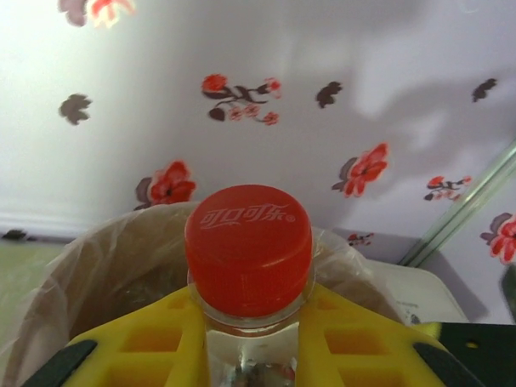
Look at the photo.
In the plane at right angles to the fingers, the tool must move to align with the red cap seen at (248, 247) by 0.1 cm to the left and 2.7 cm up.
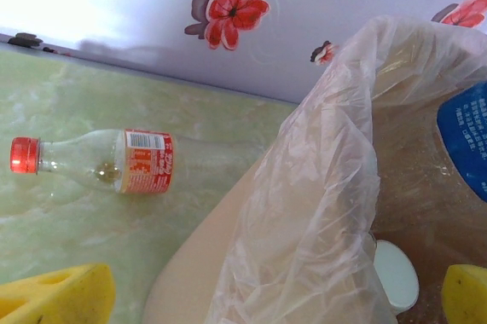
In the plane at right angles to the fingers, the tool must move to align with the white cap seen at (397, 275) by 6.7 cm to the right and 7.7 cm down.
